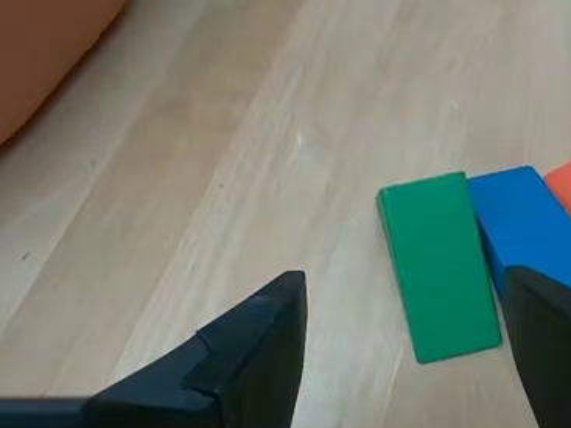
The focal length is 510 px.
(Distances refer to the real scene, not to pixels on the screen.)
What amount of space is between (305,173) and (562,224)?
9.8cm

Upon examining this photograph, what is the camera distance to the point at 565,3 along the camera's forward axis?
0.723 feet

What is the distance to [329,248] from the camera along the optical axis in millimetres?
188

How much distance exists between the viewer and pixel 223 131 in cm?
22.1

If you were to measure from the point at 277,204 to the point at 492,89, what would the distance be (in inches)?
4.11

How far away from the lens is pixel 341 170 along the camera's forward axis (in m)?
0.202

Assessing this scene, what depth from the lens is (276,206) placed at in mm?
200

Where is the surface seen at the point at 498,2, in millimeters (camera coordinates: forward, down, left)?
(227, -101, -101)

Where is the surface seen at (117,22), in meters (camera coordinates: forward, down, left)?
(0.262, -0.095, 0.082)

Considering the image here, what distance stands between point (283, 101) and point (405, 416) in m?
0.137

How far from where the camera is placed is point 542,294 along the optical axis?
0.273 ft

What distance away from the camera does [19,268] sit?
0.680 feet

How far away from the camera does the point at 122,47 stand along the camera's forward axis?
25.3 cm

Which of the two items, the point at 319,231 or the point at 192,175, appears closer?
the point at 319,231

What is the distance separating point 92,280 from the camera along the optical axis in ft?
0.655

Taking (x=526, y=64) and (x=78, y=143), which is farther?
(x=78, y=143)

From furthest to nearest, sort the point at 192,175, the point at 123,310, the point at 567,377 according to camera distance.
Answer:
the point at 192,175
the point at 123,310
the point at 567,377

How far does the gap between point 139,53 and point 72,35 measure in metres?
0.029

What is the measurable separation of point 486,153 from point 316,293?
0.088 meters

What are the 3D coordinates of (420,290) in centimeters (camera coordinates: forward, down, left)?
(16.6, 2.6, -4.6)

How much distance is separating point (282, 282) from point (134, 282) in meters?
0.113

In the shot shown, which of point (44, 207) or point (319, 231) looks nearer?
point (319, 231)

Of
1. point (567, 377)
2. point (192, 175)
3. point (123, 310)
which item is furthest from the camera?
point (192, 175)
